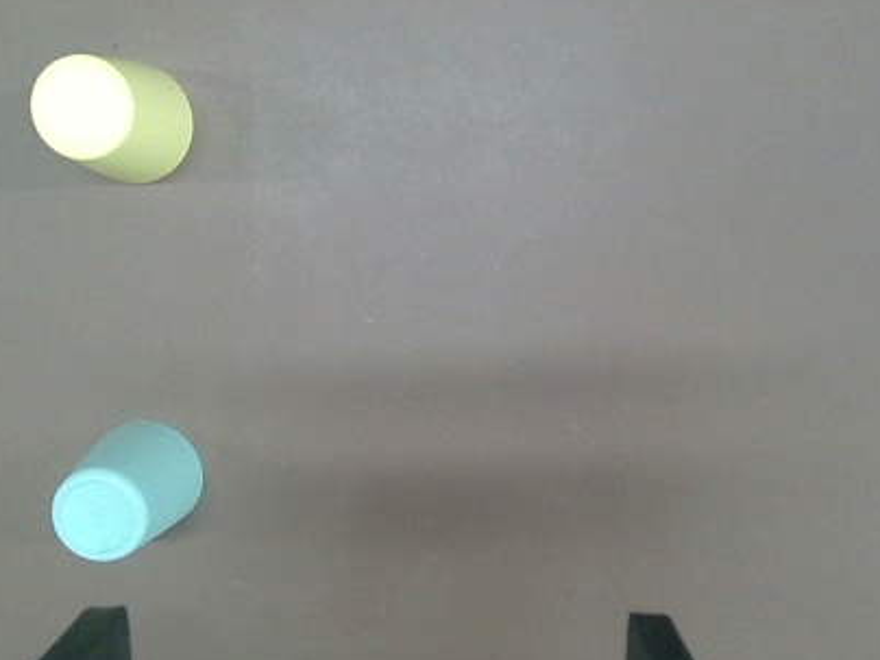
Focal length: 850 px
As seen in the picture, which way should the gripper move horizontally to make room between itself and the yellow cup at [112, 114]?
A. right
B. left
A. right
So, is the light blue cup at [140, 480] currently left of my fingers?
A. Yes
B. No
A. Yes
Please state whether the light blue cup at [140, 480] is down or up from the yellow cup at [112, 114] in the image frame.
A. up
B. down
B. down
